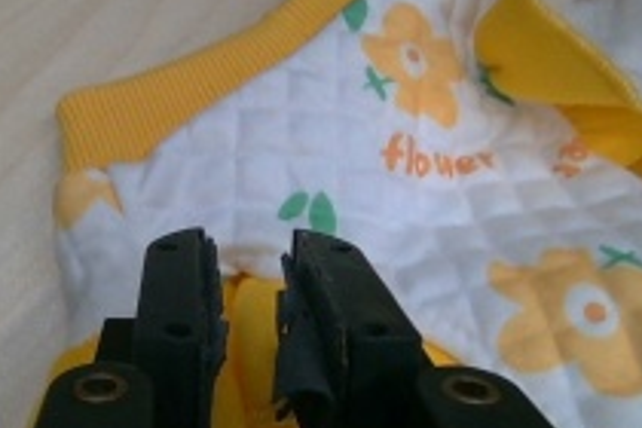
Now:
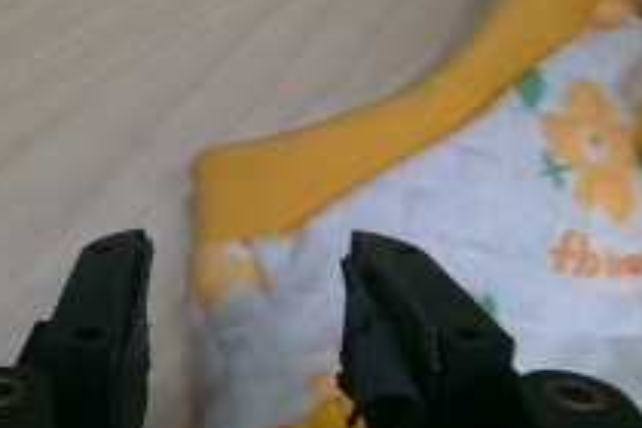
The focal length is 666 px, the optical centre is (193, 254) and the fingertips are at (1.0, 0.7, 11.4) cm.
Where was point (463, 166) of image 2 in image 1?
[293, 86]
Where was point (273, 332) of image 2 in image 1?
[127, 242]
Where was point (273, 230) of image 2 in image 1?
[128, 158]
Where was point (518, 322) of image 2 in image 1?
[351, 214]
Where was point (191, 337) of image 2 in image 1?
[58, 254]
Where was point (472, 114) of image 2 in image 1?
[304, 41]
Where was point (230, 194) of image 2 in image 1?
[91, 130]
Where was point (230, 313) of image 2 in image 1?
[88, 229]
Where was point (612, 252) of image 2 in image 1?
[442, 154]
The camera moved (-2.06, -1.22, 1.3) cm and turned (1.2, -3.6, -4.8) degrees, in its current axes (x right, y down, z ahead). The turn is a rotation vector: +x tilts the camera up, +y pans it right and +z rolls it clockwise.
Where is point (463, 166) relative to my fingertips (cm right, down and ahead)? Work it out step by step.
Same point in image 1: (293, 86)
Lens distortion: small
With the camera's turn undone = (293, 86) rotated by (-1.2, 3.6, 4.8) degrees = (349, 110)
Disparity in x = 349 − 463 = -114 px
Pixels from centre = 349 − 193 = 156 px
Depth = (focal length × move right − pixels from centre × move ahead) ÷ disparity = (666 × (-2.06) − 156 × 1.3) ÷ (-114) = (-1371.96 − 202.8) ÷ (-114) = -1574.76 ÷ (-114) = 13.8 cm
Right of the camera = (x − centre x) × depth ÷ focal length = (463 − 193) × 13.8 ÷ 666 = 5.6 cm
Down from the camera = (y − centre y) × depth ÷ focal length = (166 − 254) × 13.8 ÷ 666 = -1.8 cm
From the fingertips = (right, down, depth) − fingertips = (5.6, -1.8, 13.8) − (1.0, 0.7, 11.4) = (4.6, -2.5, 2.4) cm
Is that point where the fingertips would close? no
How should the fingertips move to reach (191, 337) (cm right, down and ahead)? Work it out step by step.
Same point in image 1: (58, 254)
Lens distortion: small
With the camera's turn undone = (58, 254) rotated by (-1.2, 3.6, 4.8) degrees = (101, 258)
Disparity in x = 101 − 191 = -90 px
Pixels from centre = 101 − 193 = -92 px
Depth = (focal length × move right − pixels from centre × move ahead) ÷ disparity = (666 × (-2.06) − (-92) × 1.3) ÷ (-90) = (-1371.96 − (-119.6)) ÷ (-90) = -1252.36 ÷ (-90) = 13.9 cm
Right of the camera = (x − centre x) × depth ÷ focal length = (191 − 193) × 13.9 ÷ 666 = 0.0 cm
Down from the camera = (y − centre y) × depth ÷ focal length = (337 − 254) × 13.9 ÷ 666 = 1.7 cm
From the fingertips = (right, down, depth) − fingertips = (0.0, 1.7, 13.9) − (1.0, 0.7, 11.4) = (-1.0, 1.0, 2.5) cm
Is that point where the fingertips would close? no
